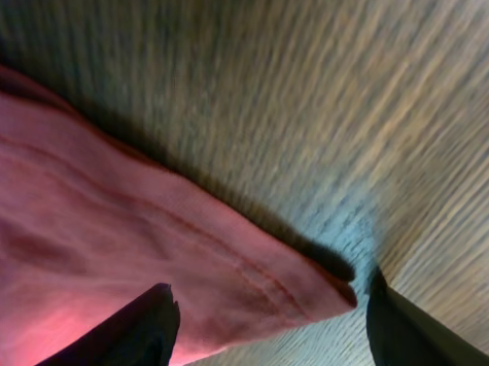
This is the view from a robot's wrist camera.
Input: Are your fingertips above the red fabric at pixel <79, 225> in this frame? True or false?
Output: false
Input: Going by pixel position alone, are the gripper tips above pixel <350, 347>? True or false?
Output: true
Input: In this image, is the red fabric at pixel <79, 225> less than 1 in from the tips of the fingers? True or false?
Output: false
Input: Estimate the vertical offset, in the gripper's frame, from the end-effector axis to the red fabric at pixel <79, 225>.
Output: 0.9 in up
